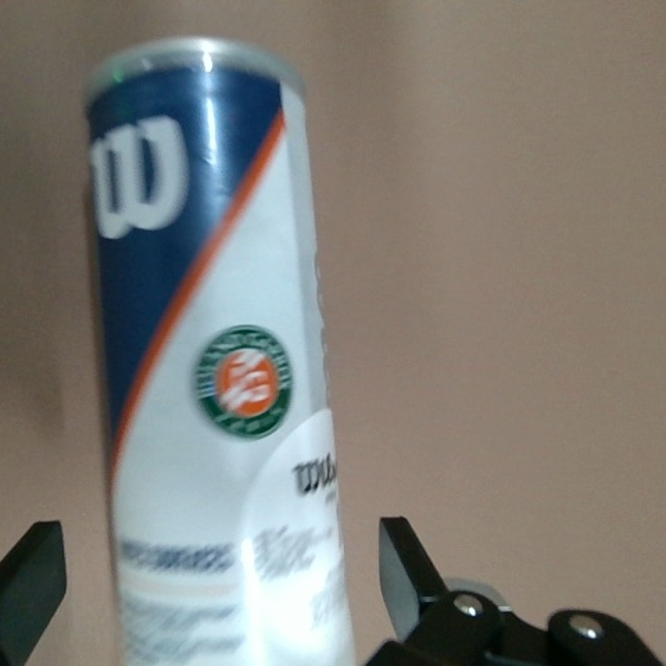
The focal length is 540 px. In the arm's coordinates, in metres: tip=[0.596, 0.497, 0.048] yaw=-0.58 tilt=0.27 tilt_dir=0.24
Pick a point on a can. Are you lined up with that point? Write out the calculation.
Can: pixel (229, 561)
Spot straight below the gripper: (223, 530)
Offset right in the image ≈ -0.001 m
Offset up in the image ≈ -0.002 m
Image right, in the arm's axes = (cos(yaw), sin(yaw)) = (cos(-0.58), sin(-0.58)) = (0.836, -0.548)
Image up, in the arm's axes = (-sin(yaw), cos(yaw)) = (0.548, 0.836)
Move = offset right · image right + offset up · image up = -0.001 · (0.836, -0.548) + (-0.002) · (0.548, 0.836) = (-0.002, -0.001) m
New position = tip + move = (0.596, 0.497) + (-0.002, -0.001) = (0.594, 0.496) m
Distance to move = √((-0.002)² + (-0.001)²) = 0.002 m
Lined up (within 0.02 m)? 0.002 < 0.02, so yes
